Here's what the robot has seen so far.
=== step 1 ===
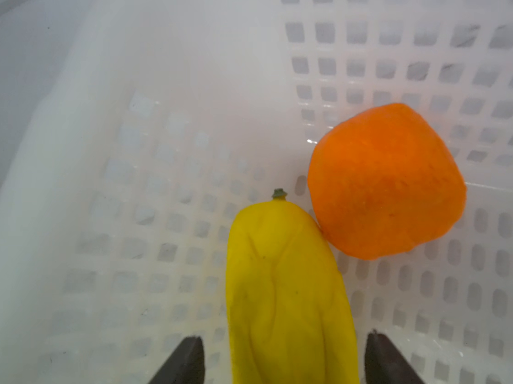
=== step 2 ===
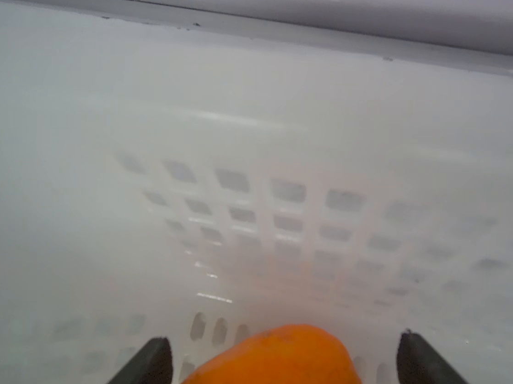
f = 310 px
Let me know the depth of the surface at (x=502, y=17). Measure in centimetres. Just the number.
14.2
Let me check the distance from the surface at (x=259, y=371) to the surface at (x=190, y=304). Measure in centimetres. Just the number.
6.9
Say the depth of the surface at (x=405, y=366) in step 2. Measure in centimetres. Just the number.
9.0
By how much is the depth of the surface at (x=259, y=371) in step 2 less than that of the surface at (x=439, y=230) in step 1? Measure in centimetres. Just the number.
2.7
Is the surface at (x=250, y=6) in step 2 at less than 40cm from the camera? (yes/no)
Yes.
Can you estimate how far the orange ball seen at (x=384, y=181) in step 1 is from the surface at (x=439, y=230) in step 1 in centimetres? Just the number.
2.8
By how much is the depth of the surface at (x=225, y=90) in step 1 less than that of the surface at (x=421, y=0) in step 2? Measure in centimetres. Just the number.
2.6
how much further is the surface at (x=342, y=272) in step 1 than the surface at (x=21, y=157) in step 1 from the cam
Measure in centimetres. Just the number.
6.3
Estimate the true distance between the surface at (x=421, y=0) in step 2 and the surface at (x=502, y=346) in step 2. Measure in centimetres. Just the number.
15.3
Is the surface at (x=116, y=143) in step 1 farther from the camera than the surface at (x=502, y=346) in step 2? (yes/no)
No.
